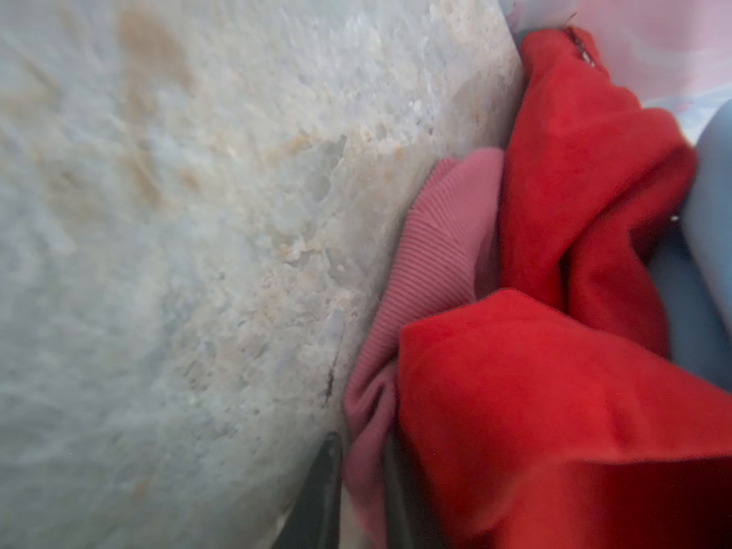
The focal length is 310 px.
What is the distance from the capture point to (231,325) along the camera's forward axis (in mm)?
69

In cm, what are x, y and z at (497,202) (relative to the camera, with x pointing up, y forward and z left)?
(2.6, 11.8, -5.0)

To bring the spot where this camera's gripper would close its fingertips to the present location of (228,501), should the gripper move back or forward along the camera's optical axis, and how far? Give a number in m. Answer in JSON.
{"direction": "back", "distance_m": 0.021}

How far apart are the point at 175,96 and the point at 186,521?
82 mm

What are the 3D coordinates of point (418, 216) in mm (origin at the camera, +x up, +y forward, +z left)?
(18, 99, -17)

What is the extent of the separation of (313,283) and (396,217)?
1.52 inches

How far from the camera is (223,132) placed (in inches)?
2.49

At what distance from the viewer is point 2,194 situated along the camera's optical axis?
4.3 centimetres

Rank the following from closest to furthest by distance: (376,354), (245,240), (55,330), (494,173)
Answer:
1. (55,330)
2. (245,240)
3. (376,354)
4. (494,173)

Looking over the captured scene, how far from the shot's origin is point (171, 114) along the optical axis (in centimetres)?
5.6

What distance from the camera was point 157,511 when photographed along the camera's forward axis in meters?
0.063

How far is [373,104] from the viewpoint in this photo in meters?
0.092

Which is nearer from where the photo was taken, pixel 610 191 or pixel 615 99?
pixel 610 191

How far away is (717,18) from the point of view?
15.5 centimetres

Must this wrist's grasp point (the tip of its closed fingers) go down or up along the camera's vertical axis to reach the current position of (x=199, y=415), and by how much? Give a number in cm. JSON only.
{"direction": "up", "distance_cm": 2.2}

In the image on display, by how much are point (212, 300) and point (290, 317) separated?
20 mm

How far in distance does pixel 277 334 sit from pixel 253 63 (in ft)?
0.190

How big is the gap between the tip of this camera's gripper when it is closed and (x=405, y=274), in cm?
5.2

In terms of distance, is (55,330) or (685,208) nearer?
(55,330)

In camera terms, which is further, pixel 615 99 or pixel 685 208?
pixel 615 99

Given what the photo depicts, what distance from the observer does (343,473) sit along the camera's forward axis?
93mm

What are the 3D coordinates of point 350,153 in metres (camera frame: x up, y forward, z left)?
(0.032, 0.088, 0.005)

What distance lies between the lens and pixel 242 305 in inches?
2.79

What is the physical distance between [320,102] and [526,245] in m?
0.076

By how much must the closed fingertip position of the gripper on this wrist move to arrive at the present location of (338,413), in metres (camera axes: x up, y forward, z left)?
(0.009, 0.002, 0.007)

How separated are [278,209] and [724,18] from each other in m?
0.239

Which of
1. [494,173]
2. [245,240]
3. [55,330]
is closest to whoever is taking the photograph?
[55,330]
